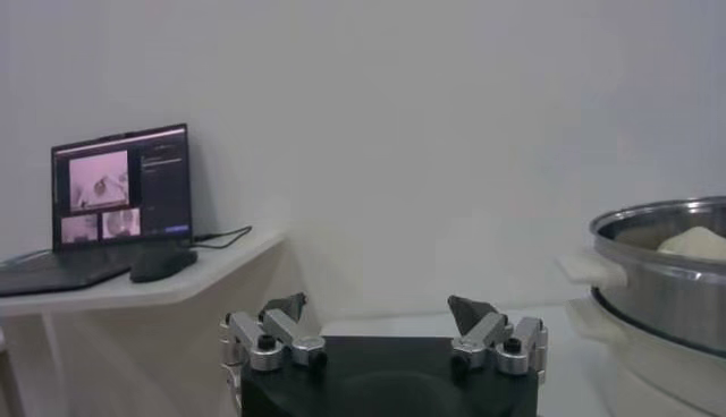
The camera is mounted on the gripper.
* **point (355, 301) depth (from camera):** 0.795 meters
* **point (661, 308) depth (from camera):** 0.316 meters
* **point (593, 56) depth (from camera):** 0.656 meters
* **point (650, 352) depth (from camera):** 0.333 meters
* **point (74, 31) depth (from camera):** 0.850 meters
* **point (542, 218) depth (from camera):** 0.704 meters
